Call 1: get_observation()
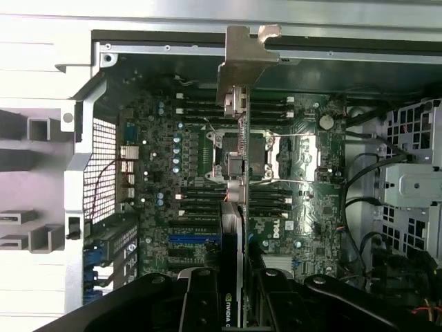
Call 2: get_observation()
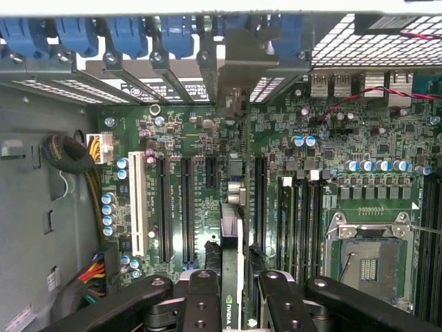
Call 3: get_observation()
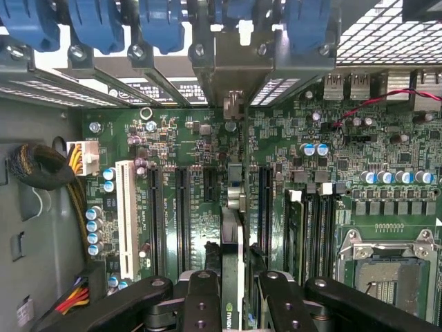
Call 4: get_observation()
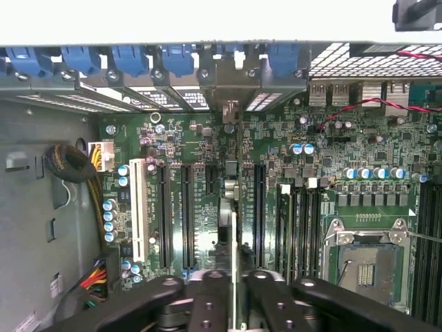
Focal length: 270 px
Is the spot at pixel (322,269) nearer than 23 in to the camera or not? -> Yes.
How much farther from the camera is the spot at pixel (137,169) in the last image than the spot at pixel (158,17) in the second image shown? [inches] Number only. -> 4.5
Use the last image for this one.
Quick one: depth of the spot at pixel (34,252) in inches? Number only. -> 6.4
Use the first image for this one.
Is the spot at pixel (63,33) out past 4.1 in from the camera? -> Yes.
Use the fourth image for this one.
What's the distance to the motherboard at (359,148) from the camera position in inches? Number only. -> 9.0
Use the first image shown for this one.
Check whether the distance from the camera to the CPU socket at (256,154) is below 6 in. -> No.
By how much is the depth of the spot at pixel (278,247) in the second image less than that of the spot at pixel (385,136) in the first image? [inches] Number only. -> 6.0
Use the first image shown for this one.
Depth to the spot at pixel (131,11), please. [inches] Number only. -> 15.3
